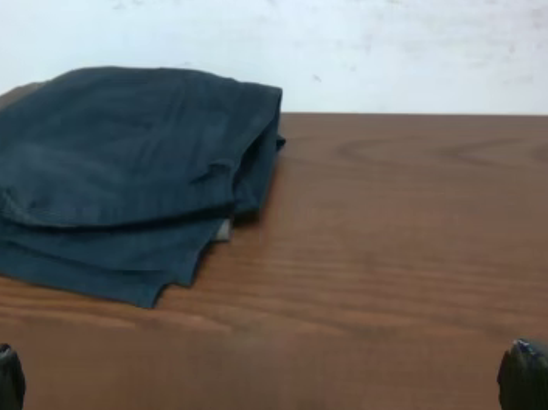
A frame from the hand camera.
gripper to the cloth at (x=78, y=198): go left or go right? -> left
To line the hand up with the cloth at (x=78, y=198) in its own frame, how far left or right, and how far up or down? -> left 132 mm; down 91 mm
